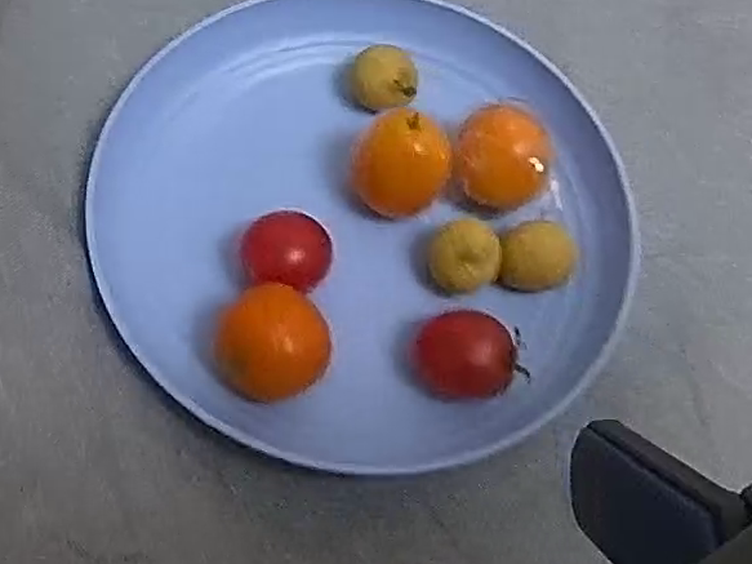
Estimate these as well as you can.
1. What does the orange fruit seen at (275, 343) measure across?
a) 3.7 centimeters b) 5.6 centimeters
a
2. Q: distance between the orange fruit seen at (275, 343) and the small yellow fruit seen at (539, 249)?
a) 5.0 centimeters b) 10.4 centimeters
b
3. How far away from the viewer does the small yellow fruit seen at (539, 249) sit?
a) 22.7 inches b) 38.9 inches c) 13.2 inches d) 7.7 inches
c
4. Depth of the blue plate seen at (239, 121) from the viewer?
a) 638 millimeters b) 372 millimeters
b
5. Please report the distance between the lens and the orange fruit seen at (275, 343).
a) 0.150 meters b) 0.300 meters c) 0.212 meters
b
